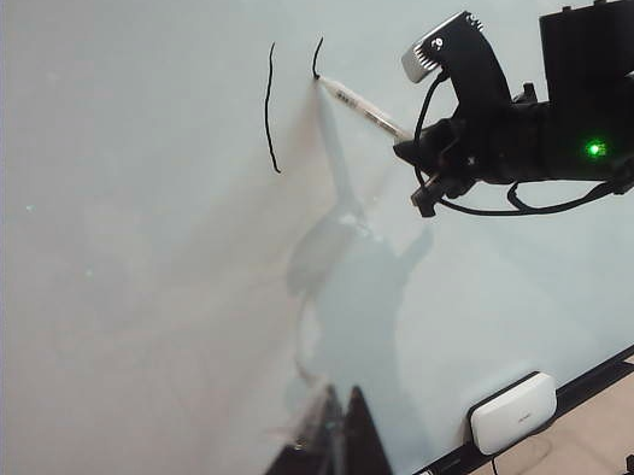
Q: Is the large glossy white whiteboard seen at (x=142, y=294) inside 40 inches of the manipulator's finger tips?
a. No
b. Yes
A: b
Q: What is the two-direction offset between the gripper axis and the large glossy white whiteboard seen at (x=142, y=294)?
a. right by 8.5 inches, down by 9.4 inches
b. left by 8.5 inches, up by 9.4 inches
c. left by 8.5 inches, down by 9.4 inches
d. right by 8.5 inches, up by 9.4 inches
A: c
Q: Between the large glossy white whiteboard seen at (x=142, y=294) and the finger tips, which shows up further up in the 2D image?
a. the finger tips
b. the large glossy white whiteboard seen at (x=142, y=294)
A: b
